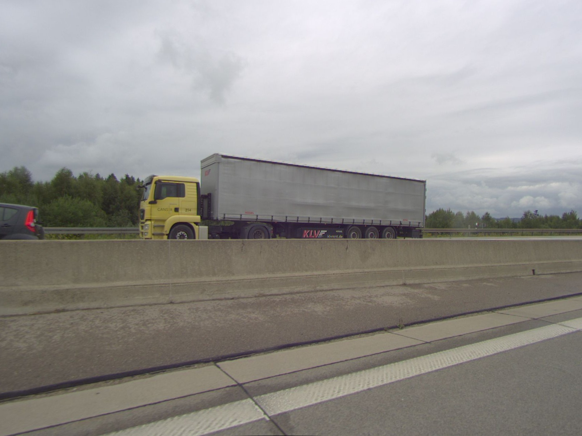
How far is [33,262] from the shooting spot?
4808 mm

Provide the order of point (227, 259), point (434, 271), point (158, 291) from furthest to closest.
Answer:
point (434, 271)
point (227, 259)
point (158, 291)

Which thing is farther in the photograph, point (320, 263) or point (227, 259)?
point (320, 263)

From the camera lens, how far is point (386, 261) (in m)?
7.93

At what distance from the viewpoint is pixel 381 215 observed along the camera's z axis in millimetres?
20763

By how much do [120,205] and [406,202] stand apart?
42.7 metres

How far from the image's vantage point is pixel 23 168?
46.7 meters

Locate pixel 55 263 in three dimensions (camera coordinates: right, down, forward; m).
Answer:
(-3.30, 0.62, 4.94)

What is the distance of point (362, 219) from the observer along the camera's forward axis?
20.3m

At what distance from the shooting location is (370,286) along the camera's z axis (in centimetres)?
728

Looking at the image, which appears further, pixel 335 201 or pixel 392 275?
pixel 335 201

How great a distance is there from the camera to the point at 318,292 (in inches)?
260

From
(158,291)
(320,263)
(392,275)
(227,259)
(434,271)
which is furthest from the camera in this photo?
(434,271)

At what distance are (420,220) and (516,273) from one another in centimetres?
1286

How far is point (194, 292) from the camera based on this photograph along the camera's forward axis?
18.8ft

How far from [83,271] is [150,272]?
900mm

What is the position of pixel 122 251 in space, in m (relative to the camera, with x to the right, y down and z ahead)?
(-2.56, 0.50, 5.37)

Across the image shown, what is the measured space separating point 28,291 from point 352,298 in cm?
491

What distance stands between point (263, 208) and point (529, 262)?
1058 cm

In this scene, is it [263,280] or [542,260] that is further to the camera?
[542,260]

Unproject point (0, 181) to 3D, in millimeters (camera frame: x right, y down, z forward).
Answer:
(-34439, -4213, 41559)

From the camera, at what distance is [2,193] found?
35.9 m

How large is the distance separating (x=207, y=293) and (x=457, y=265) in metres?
6.29
